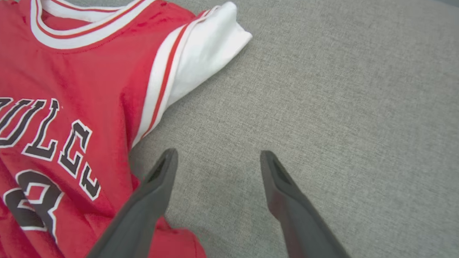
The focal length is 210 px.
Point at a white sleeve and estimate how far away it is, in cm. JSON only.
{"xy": [202, 45], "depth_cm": 15.8}
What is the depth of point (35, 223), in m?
0.167
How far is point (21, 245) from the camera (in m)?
0.166
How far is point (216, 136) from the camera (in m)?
0.176
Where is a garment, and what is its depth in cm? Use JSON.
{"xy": [65, 74], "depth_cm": 19.2}
